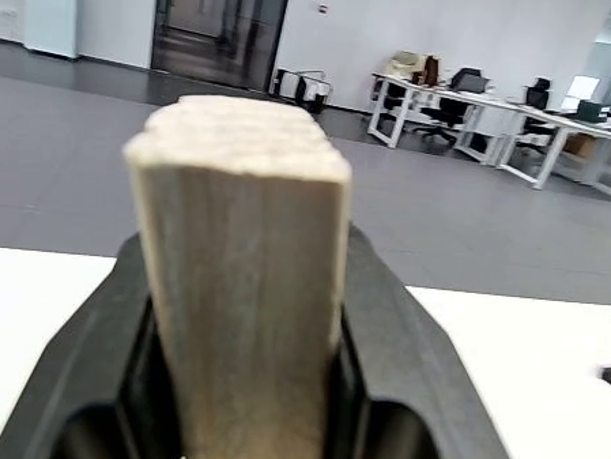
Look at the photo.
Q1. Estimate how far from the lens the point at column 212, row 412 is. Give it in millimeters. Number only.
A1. 65

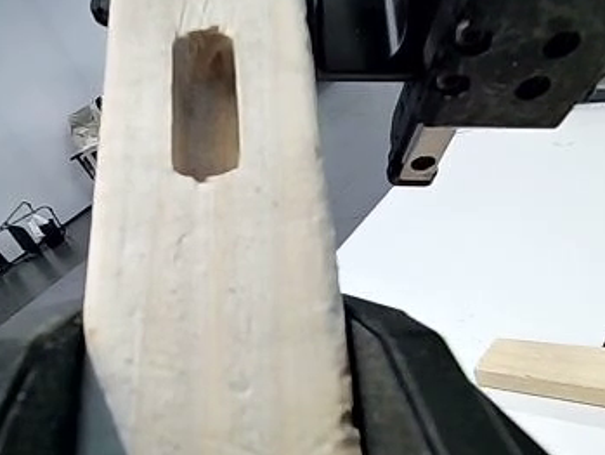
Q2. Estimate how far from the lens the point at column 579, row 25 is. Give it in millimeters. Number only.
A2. 102

